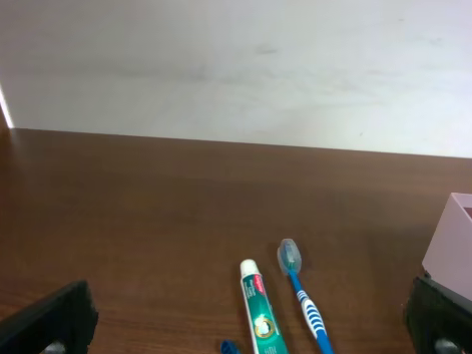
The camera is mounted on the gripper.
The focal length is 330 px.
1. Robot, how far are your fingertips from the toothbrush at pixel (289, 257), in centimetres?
Looks like 24.1 centimetres.
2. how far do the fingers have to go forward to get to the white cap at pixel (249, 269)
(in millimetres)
171 millimetres ahead.
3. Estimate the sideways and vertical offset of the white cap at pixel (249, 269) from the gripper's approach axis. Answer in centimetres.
Go 0.4 centimetres left and 13.9 centimetres down.
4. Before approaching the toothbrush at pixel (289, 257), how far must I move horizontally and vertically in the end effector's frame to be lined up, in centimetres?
Shift 3.7 centimetres right and 14.1 centimetres down.
